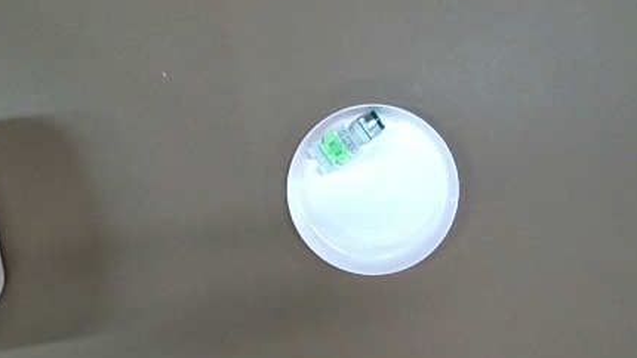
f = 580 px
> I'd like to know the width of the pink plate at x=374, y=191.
The pink plate at x=374, y=191: about 184 millimetres.
